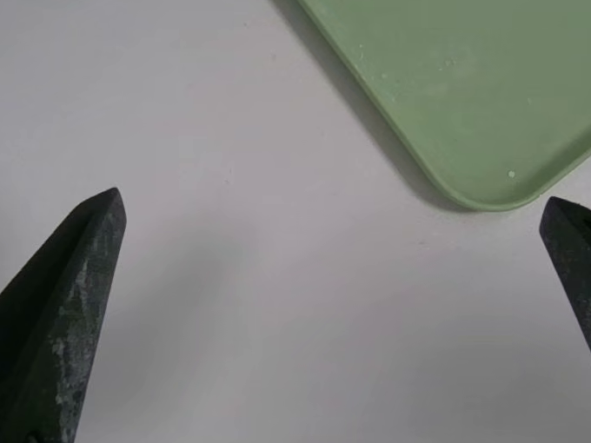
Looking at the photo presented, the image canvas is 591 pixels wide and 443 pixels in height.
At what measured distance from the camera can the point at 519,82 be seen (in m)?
0.26

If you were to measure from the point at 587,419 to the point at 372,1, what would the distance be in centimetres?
21.7

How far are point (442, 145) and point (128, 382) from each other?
176 millimetres

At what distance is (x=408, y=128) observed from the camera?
0.26 m

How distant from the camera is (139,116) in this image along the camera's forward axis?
248 mm

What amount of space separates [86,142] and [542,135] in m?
0.21

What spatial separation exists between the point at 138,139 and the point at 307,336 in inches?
4.55

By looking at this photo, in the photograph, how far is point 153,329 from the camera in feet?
0.81

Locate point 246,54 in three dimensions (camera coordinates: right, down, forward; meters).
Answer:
(-0.022, -0.075, 0.253)

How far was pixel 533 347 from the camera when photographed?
0.26 metres

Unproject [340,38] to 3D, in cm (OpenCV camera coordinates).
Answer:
(2.0, -8.2, 25.4)

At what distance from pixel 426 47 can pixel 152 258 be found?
6.13 inches

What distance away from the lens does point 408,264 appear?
0.26 m

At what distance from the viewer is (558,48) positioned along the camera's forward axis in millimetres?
262

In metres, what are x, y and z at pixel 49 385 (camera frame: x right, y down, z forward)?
(-0.036, 0.024, 0.080)

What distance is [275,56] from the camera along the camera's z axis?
254mm

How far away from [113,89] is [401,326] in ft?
0.55

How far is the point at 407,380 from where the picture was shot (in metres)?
0.25
